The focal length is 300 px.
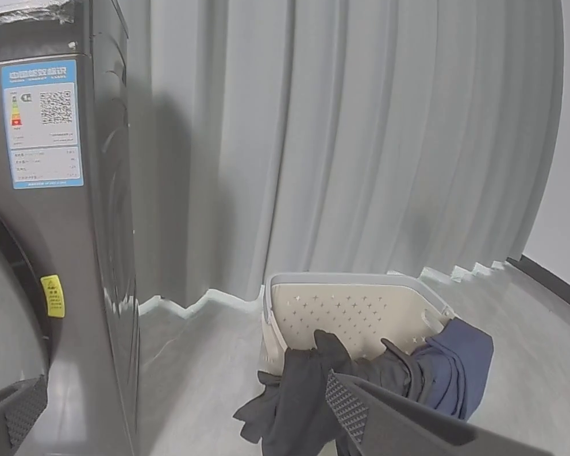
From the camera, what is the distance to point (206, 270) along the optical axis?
98.5cm

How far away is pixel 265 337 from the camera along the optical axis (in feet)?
1.692

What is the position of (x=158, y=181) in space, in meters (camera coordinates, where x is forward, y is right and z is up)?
(0.808, -0.360, 0.138)

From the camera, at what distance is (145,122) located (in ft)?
2.378

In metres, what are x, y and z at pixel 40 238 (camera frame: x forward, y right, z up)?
(0.214, -0.223, -0.010)

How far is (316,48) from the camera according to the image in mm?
823

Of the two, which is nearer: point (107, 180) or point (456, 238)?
point (107, 180)

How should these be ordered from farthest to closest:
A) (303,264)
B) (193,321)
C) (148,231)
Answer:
(303,264) > (193,321) > (148,231)

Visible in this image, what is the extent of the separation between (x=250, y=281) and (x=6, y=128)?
902mm

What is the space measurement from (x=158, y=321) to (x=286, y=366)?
640 mm

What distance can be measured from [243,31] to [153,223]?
2.037 ft

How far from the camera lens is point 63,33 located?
0.163 metres

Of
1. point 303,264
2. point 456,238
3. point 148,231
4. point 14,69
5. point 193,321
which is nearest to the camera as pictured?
point 14,69

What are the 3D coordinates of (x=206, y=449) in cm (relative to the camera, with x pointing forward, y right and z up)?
(54.5, -13.6, -48.5)

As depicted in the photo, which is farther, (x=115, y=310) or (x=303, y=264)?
(x=303, y=264)

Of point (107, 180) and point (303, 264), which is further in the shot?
point (303, 264)

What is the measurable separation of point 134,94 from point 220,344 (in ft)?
2.493

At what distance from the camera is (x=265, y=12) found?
0.716m

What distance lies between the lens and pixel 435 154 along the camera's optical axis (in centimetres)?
120.2

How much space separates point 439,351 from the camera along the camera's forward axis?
1.536 feet

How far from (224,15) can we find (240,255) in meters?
0.738

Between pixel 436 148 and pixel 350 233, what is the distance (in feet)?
1.674

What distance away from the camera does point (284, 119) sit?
86.7cm
